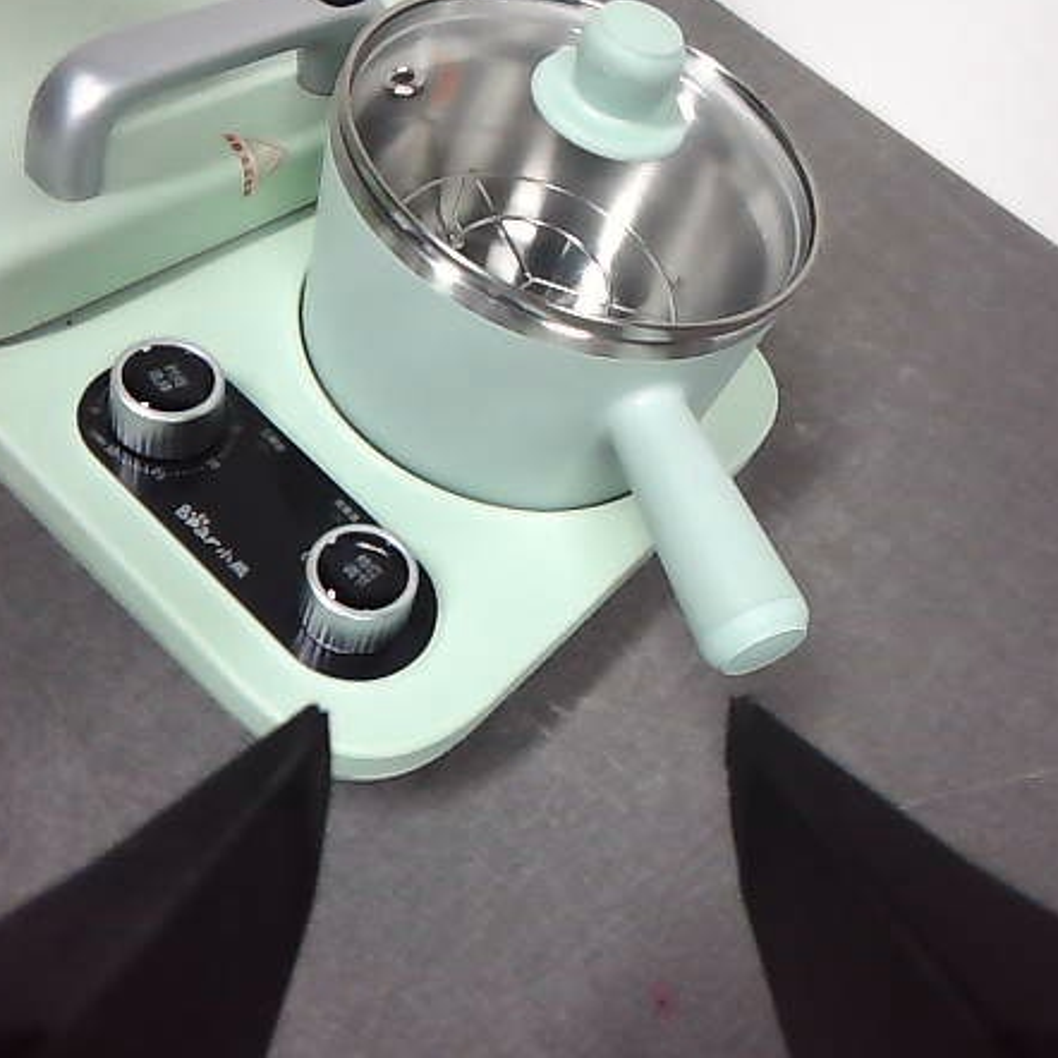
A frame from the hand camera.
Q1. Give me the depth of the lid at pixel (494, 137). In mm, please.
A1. It's roughly 373 mm from the lens.

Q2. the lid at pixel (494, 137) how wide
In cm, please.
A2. Around 10.0 cm, I'd say.

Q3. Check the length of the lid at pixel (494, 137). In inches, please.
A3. I'd guess 6.1 in.

